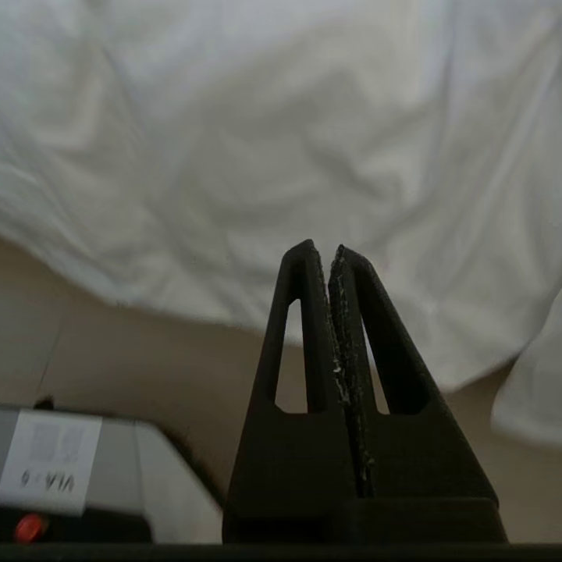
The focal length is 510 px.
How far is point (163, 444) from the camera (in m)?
0.538
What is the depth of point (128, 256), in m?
0.551
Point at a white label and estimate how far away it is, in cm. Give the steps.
Position in the image: (56, 438)
Edge pixels: (38, 508), (58, 414)
Apparent size = sqrt((58 - 38)**2 + (508 - 414)**2) = 96 px
Physical size ~ 9.8 cm
Distance from the camera = focal length * physical size / apparent size = 510 * 9.8 / 96 = 52.1 cm
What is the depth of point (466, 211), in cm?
38.5
